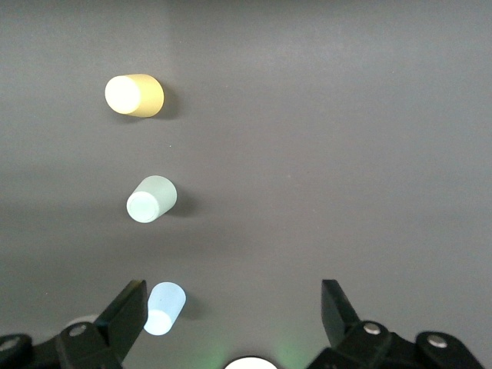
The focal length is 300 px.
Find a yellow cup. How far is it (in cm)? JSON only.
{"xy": [135, 95], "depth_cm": 45.6}
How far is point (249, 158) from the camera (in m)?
0.566
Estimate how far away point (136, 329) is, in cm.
13.8
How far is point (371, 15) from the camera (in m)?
0.500
